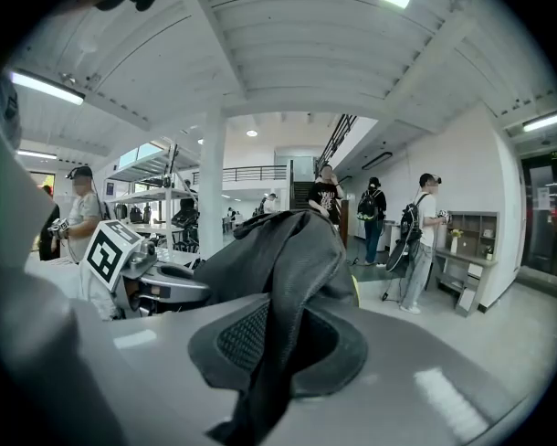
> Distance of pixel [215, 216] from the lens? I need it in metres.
Approximately 1.69 m
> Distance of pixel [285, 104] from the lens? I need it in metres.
Approximately 1.54 m
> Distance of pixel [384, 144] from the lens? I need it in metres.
Approximately 2.56 m
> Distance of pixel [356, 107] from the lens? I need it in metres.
Approximately 1.41 m
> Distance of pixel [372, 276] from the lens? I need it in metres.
Approximately 1.83 m
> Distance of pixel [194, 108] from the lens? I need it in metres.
Approximately 1.58 m
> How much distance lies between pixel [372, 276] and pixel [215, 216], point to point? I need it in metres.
Approximately 2.46 m
